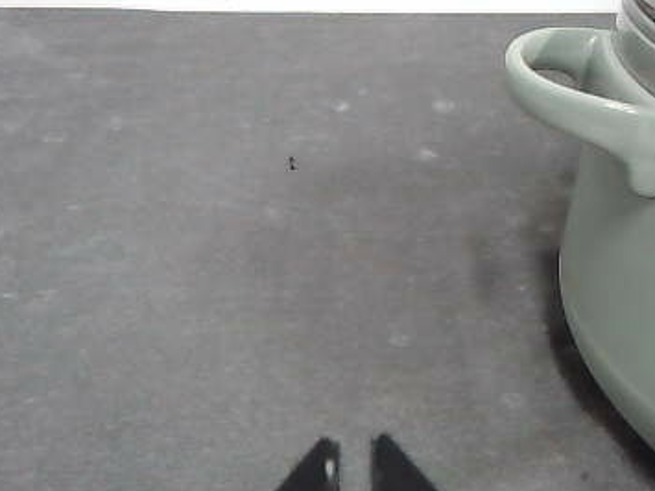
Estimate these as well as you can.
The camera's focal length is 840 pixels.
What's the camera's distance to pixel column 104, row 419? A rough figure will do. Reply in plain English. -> The image puts pixel column 104, row 419 at a depth of 0.30 metres.
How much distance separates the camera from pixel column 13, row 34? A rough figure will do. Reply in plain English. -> The depth at pixel column 13, row 34 is 0.66 metres.
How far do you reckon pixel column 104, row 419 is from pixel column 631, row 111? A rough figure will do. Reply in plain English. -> The vector from pixel column 104, row 419 to pixel column 631, row 111 has a length of 0.20 metres.
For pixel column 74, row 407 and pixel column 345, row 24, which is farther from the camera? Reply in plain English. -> Depth comparison of pixel column 74, row 407 and pixel column 345, row 24: the farther is pixel column 345, row 24.
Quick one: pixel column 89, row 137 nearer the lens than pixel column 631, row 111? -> nope
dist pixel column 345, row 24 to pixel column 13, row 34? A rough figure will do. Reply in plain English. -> Measured in 3D, the distance from pixel column 345, row 24 to pixel column 13, row 34 is 0.26 metres.
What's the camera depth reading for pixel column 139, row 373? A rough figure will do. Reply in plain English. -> The distance from the camera to pixel column 139, row 373 comes out to 0.32 metres.
